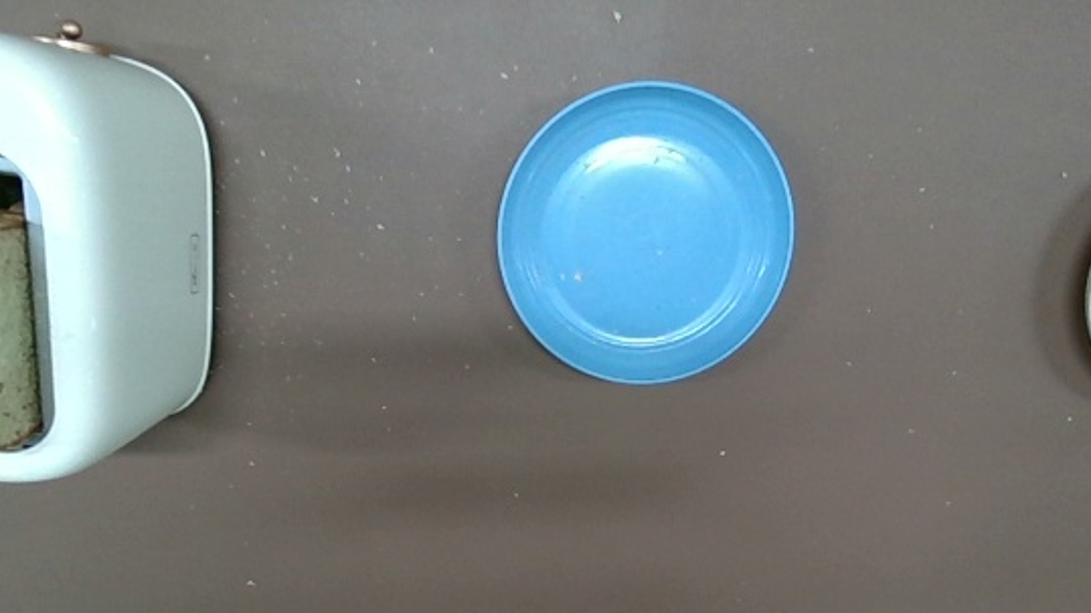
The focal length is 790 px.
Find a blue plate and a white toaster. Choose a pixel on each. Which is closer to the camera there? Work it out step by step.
Blue plate: at (644, 213), depth ≈ 53.5 cm
White toaster: at (63, 122), depth ≈ 36.3 cm
Comparison: 36.3 < 53.5
Closer to the camera: white toaster
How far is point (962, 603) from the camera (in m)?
0.655
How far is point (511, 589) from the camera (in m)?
0.628
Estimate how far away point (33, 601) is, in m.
0.609
